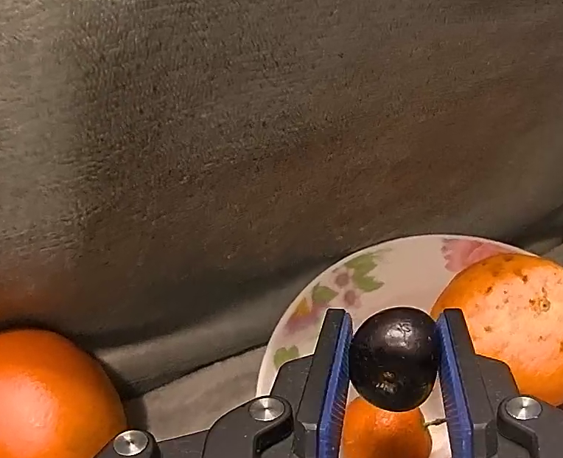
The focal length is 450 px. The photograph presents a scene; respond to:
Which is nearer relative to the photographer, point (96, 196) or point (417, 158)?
point (96, 196)

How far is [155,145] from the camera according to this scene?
117 millimetres

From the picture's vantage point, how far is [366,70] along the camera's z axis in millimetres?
129

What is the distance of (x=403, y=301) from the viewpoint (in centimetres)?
20.8

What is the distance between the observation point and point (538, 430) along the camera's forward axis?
0.213 feet

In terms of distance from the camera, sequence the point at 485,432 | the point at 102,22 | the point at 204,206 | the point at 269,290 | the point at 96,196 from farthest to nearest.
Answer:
the point at 269,290
the point at 204,206
the point at 96,196
the point at 102,22
the point at 485,432

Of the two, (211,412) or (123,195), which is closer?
(123,195)

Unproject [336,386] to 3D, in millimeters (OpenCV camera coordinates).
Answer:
(10, 33, 90)

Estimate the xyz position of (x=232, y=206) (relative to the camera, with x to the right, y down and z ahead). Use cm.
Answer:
(-1.6, -0.7, 14.7)

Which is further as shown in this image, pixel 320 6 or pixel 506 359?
pixel 506 359

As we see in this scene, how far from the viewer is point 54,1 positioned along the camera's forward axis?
0.083 meters

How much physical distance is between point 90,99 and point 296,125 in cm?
6.1

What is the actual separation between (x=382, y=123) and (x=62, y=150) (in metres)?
0.100

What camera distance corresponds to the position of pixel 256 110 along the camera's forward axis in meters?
0.124

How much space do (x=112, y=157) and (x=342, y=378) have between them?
0.259 ft

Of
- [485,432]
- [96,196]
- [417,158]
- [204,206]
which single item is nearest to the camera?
[485,432]

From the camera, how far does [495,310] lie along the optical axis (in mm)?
154

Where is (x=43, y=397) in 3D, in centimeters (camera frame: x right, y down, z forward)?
(-8.7, 5.8, 13.6)

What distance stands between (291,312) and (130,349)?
76 millimetres

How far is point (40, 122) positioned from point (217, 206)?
6.3cm

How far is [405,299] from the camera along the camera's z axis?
0.208 meters

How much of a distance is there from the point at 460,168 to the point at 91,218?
14.7cm

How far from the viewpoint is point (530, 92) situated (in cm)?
16.0
